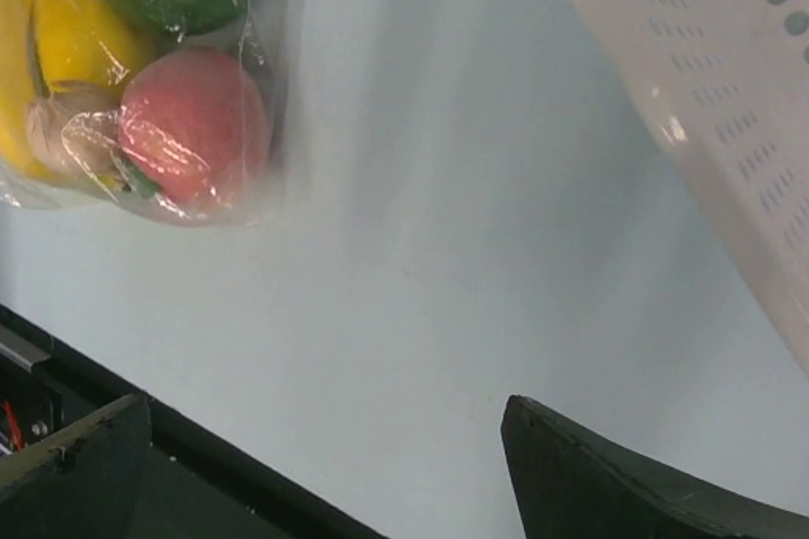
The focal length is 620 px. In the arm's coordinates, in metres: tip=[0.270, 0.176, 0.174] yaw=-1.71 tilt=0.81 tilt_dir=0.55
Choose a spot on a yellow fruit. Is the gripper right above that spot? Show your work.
Yellow fruit: at (88, 46)
Spot straight below the gripper: (524, 284)
Error right in the image ≈ -0.211 m
Error up in the image ≈ 0.110 m
Image right, in the arm's axes = (cos(yaw), sin(yaw)) = (cos(-1.71), sin(-1.71)) = (-0.139, -0.990)
Image up, in the arm's axes = (-sin(yaw), cos(yaw)) = (0.990, -0.139)
Move = error right × image right + error up × image up = -0.211 × (-0.139, -0.990) + 0.110 × (0.990, -0.139) = (0.138, 0.194) m
Target = tip + move = (0.270, 0.176) + (0.138, 0.194) = (0.408, 0.370) m
Length of the move = √(0.138² + 0.194²) = 0.238 m
Lined up (within 0.02 m)? 0.238 ≥ 0.02, so no
